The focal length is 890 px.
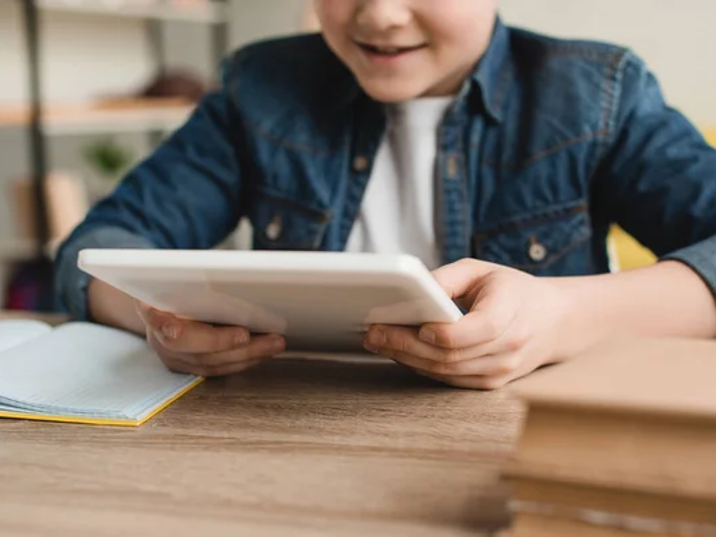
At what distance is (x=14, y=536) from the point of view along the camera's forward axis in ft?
1.27

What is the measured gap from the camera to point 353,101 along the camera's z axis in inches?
40.8

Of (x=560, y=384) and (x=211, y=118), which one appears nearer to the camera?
(x=560, y=384)

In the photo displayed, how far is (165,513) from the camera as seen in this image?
0.41 meters

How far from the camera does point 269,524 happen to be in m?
0.39

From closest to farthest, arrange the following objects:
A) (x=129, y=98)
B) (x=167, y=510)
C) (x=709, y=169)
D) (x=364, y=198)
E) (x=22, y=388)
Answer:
(x=167, y=510) → (x=22, y=388) → (x=709, y=169) → (x=364, y=198) → (x=129, y=98)

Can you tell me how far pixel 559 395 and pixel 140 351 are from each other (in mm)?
491

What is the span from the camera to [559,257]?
0.97m

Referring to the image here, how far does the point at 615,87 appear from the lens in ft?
3.14

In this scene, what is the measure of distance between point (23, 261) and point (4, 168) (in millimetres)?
443

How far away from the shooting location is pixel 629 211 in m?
0.94

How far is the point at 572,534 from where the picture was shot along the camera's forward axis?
0.34 m

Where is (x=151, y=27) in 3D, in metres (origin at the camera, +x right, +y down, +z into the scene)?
(-0.77, -0.89, 3.30)

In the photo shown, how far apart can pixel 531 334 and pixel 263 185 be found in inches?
19.9

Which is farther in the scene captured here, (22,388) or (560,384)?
(22,388)

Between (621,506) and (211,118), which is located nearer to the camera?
(621,506)

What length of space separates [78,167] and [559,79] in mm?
2501

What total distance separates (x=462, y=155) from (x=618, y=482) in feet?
2.32

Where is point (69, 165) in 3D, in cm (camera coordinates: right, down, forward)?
(-102, -36, 314)

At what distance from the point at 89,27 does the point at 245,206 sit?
2.32m

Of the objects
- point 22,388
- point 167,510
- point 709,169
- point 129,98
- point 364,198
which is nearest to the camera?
point 167,510

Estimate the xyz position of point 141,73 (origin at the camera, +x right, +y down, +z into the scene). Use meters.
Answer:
(-0.81, -0.73, 3.32)

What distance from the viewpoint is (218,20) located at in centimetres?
321
